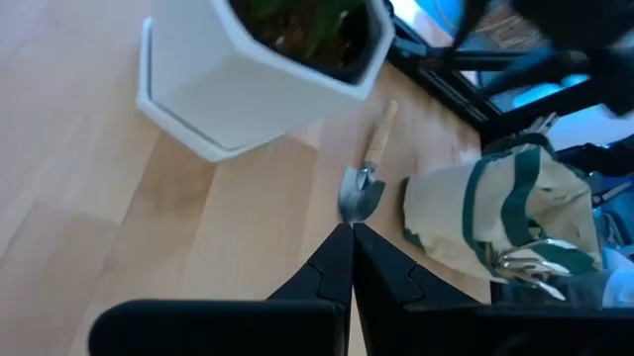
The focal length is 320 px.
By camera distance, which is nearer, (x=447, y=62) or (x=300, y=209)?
(x=300, y=209)

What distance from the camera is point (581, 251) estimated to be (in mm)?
325

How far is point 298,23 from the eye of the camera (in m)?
0.175

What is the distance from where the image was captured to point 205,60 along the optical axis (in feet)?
0.507

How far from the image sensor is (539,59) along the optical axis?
23.2cm

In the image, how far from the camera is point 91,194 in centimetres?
20.4

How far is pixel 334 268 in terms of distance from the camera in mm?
72

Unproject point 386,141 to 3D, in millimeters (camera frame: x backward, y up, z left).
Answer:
(-377, 46, -77)

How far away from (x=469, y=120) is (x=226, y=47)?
51.1 centimetres

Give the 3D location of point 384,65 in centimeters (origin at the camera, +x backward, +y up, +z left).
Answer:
(-44.5, 16.3, -9.0)

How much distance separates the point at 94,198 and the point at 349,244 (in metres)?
0.193

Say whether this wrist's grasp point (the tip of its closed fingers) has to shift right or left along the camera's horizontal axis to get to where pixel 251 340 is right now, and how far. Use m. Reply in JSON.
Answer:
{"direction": "left", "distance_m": 0.018}

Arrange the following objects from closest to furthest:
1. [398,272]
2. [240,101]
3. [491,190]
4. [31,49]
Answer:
[398,272] < [240,101] < [31,49] < [491,190]

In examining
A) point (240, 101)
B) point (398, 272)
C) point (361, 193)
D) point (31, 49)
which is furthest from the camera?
point (361, 193)

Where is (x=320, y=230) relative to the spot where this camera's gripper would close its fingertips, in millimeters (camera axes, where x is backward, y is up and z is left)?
(-196, -28, 10)

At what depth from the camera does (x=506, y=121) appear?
540 mm

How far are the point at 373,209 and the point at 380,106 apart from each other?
0.146 meters

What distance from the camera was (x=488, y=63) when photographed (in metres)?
0.428

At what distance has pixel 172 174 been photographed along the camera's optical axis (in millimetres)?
237

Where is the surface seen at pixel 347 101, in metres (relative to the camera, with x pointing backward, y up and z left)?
(-0.176, 0.044, -0.015)

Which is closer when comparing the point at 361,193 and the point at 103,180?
the point at 103,180

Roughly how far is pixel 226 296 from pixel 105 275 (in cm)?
8.0

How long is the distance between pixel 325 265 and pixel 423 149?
40.9cm

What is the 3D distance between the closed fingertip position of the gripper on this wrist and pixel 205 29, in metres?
0.114

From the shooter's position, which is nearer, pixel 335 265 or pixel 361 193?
pixel 335 265

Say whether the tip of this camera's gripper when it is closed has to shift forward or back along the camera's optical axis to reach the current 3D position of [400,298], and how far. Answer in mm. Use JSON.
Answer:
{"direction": "back", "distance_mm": 50}

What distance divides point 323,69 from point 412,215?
22.8 cm
